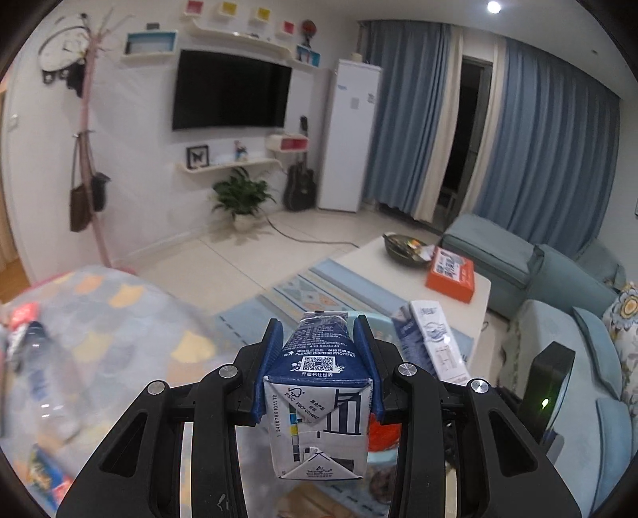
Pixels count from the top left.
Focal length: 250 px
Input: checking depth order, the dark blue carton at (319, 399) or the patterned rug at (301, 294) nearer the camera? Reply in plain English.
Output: Between the patterned rug at (301, 294) and the dark blue carton at (319, 399), the nearer to the camera turns out to be the dark blue carton.
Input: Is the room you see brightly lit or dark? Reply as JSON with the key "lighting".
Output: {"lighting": "brightly lit"}
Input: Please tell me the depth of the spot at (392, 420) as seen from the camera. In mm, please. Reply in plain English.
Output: In this image, the depth of the spot at (392, 420) is roughly 61 millimetres.
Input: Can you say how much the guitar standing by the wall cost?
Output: Can't tell from the photo.
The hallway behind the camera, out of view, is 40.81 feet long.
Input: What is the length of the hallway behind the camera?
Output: 40.81 feet
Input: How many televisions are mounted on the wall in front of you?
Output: There is one television on the wall.
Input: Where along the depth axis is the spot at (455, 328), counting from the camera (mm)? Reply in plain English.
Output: The camera depth at the spot at (455, 328) is 784 millimetres.
